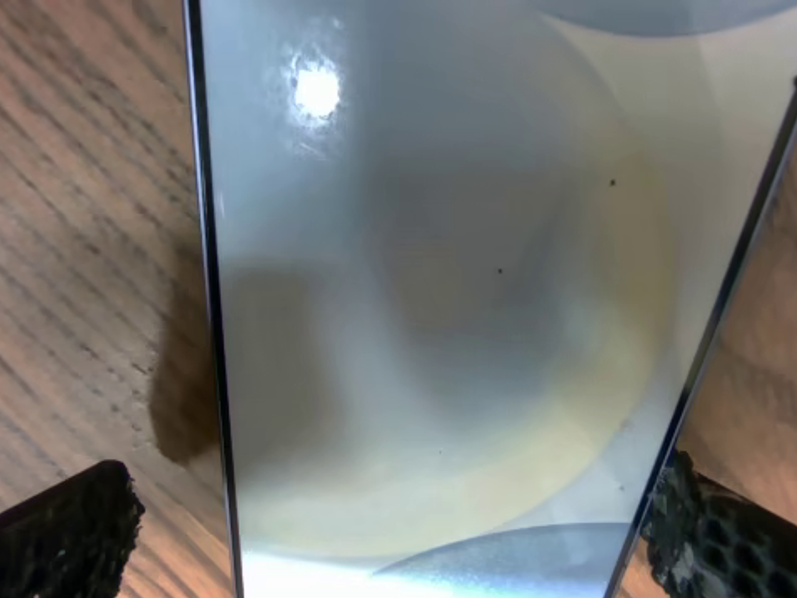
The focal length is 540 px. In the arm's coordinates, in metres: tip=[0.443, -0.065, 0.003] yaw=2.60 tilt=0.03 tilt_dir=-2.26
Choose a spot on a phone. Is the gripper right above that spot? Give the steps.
Phone: pixel (400, 543)
Spot straight below the gripper: (395, 461)
Gap right in the picture ≈ 0.000 m
Gap up in the picture ≈ -0.022 m
Picture right, in the arm's axes = (cos(yaw), sin(yaw)) = (cos(2.60), sin(2.60)) = (-0.857, 0.516)
Picture up, in the arm's axes = (-sin(yaw), cos(yaw)) = (-0.516, -0.857)
Move = gap right * picture right + gap up * picture up = 0.000 * (-0.857, 0.516) + (-0.022) * (-0.516, -0.857) = (0.011, 0.019) m
Target = tip + move = (0.443, -0.065) + (0.011, 0.019) = (0.454, -0.046) m
Distance to move = sqrt(0.011^2 + 0.019^2) = 0.022 m
Lined up (within 0.02 m)? 0.022 >= 0.02, so no
